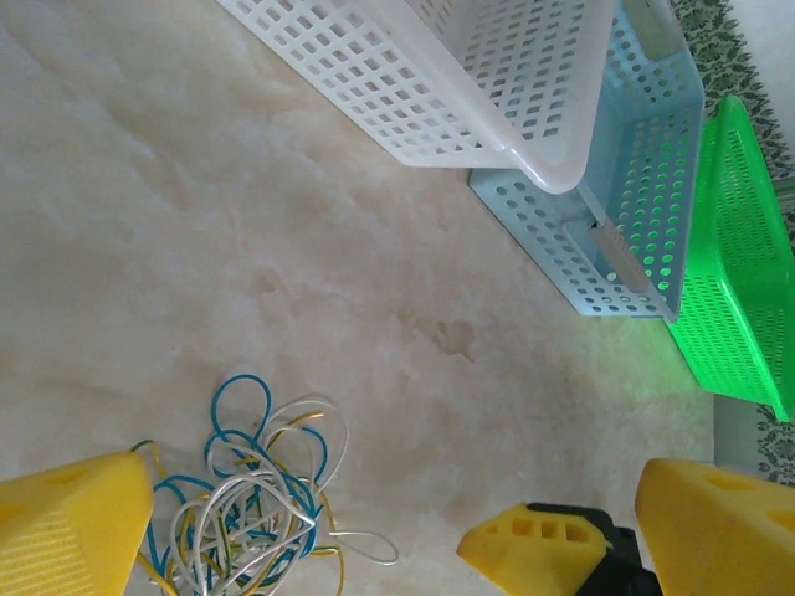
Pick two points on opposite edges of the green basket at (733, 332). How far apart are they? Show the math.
Real size ≈ 36.4 cm
Edge pixels: (731, 97), (731, 395)
Apparent size = 395 − 97 = 298 px
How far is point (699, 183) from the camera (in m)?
0.49
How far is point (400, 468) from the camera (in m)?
0.29
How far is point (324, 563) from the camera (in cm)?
25.3
